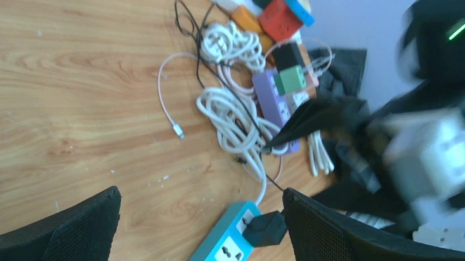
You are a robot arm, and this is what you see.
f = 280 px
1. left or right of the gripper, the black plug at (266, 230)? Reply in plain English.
Right!
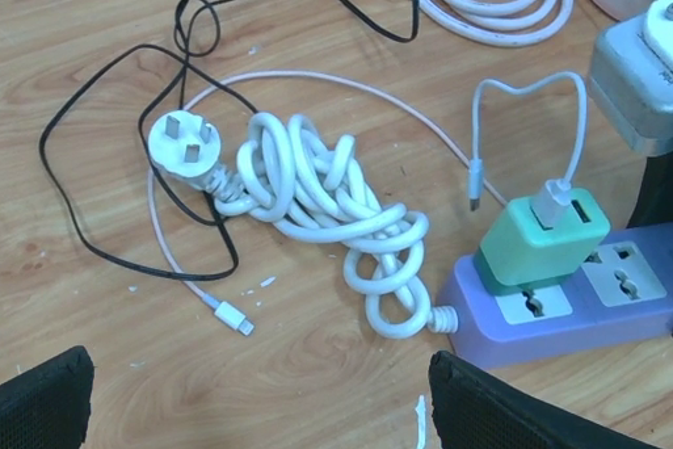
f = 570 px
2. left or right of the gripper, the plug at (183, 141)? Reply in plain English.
Left!
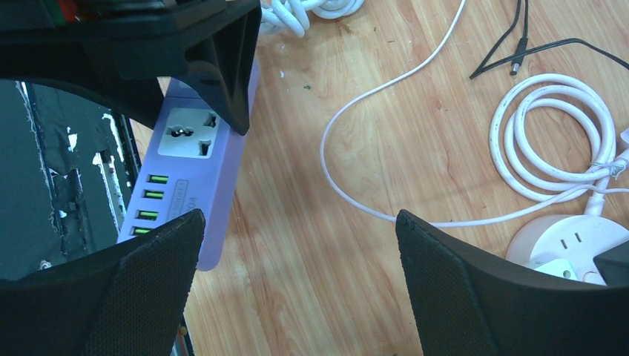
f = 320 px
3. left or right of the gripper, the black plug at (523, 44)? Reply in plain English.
Right!
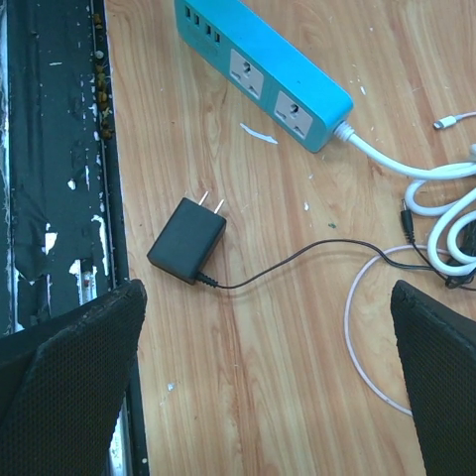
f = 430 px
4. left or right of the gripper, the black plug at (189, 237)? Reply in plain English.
Left!
